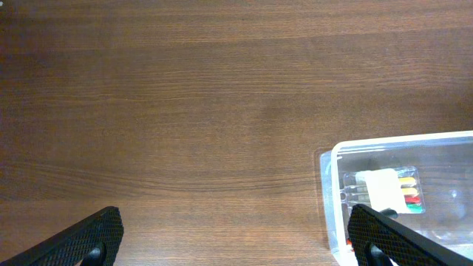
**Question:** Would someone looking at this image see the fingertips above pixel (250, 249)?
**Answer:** Yes.

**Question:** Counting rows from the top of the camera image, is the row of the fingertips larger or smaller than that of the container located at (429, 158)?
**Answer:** The row number is larger for the fingertips.

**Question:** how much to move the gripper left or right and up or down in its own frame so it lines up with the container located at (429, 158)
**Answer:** It's 31.6 centimeters to the right and 13.6 centimeters down in the gripper's frame.

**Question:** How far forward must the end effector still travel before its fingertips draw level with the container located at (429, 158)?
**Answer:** 26.2 centimeters from the fingertips.

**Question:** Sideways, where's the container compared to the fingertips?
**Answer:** It comes to 31.6 centimeters to the right.

